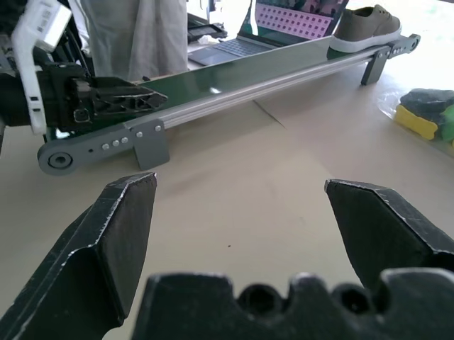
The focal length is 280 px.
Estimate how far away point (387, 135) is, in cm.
42.8
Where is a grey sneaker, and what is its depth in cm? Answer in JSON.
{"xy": [364, 27], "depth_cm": 46.3}
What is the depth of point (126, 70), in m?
0.88
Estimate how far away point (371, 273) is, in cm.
7.5
